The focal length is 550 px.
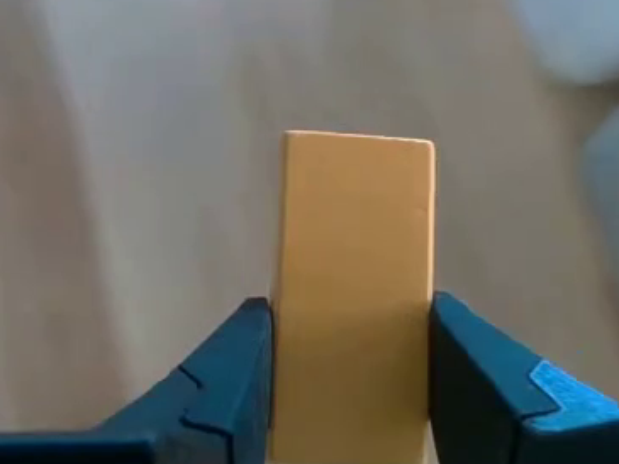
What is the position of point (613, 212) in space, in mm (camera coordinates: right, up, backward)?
(121, 8, -223)

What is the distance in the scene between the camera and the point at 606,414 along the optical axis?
0.212 feet

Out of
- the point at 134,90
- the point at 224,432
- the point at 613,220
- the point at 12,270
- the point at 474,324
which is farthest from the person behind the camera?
the point at 613,220

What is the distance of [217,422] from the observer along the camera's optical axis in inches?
2.46

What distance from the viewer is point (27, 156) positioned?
0.185m

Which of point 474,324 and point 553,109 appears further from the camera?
point 553,109

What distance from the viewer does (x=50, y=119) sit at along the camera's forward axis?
19.0 cm

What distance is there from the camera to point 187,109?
20.2cm

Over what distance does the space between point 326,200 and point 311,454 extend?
44mm

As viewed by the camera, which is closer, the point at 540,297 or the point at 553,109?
the point at 540,297

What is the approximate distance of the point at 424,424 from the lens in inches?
3.70

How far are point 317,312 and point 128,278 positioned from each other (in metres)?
0.108

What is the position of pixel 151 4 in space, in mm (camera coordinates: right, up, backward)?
(-61, 88, -209)

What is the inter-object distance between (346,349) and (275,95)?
13.8 cm

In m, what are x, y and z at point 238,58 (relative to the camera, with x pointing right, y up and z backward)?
(-0.028, 0.067, -0.211)

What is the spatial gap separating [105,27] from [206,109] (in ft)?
0.160

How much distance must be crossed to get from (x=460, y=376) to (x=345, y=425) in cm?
2.4

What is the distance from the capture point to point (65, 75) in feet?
0.639

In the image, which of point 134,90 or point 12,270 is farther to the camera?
point 134,90

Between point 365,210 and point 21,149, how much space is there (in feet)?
0.465

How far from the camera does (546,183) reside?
0.750ft

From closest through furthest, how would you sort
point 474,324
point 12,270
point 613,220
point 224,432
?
1. point 224,432
2. point 474,324
3. point 12,270
4. point 613,220

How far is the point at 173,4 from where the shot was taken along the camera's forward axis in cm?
21.0
